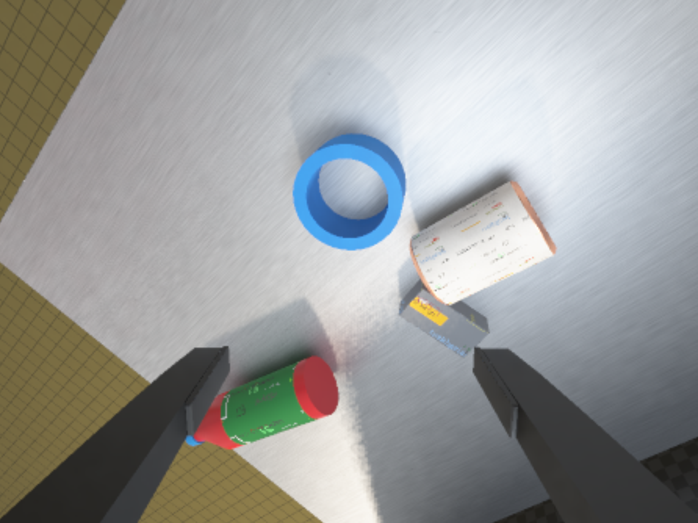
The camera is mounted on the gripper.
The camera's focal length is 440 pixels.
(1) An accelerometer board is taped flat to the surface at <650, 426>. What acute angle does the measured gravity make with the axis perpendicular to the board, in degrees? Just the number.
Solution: 0
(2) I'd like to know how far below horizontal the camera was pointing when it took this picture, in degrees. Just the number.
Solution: 61
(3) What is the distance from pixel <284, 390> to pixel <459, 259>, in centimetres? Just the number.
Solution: 25.7
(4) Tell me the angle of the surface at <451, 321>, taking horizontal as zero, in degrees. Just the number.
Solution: 1
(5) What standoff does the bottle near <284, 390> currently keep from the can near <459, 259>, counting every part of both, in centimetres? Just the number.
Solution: 18.2
